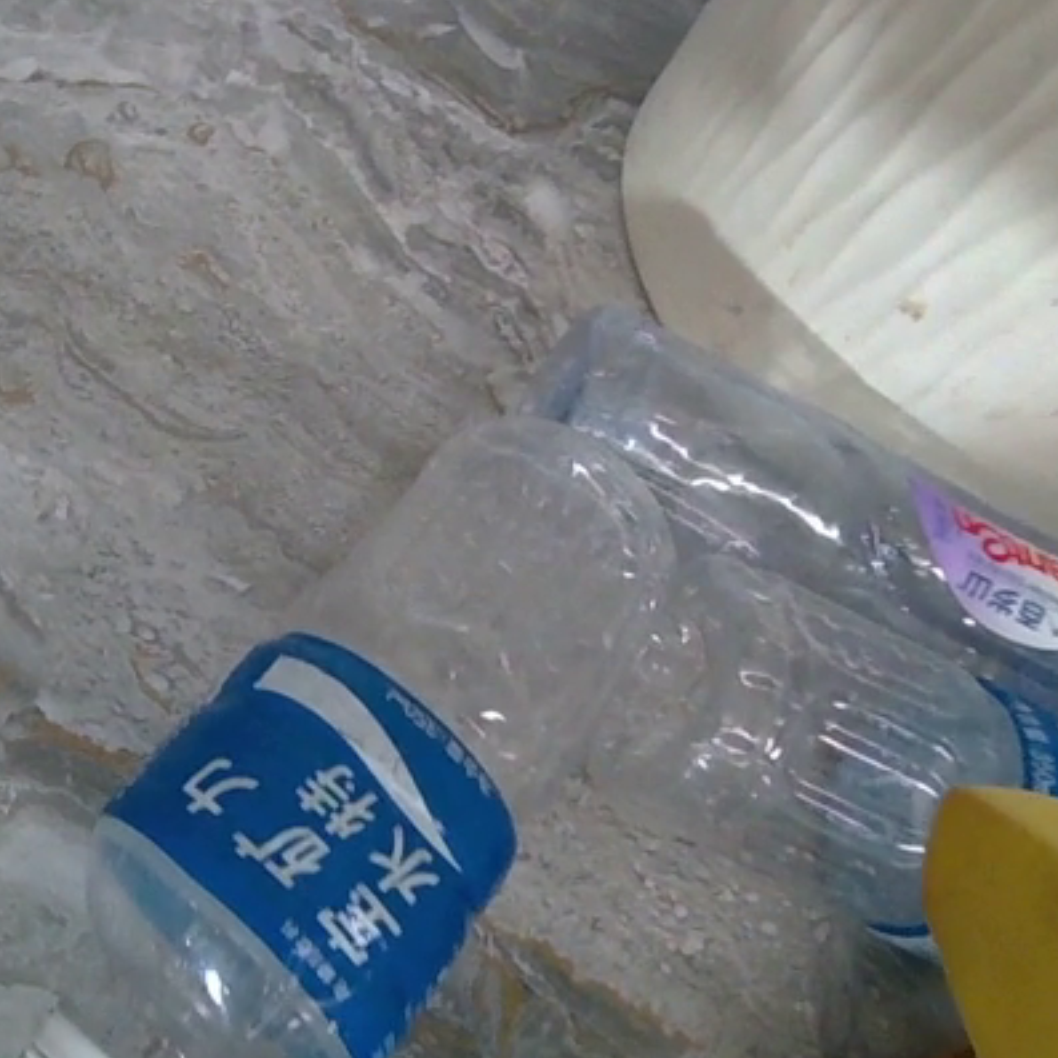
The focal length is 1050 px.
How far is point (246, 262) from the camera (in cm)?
28.3
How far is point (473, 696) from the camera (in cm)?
18.3
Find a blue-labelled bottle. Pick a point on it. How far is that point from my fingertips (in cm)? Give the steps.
Where the fingertips would meet: at (395, 853), depth ≈ 9.3 cm
Blue-labelled bottle: at (299, 859), depth ≈ 15.8 cm
Forward = object depth − fingertip depth = 15.8 − 9.3 = 6.5 cm
Right of the fingertips ≈ -1.4 cm
Down from the fingertips ≈ 2.5 cm
Distance = √(forward² + right² + down²) = √(6.5² + (-1.4)² + 2.5²) = 7.1 cm
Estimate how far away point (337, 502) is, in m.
0.260
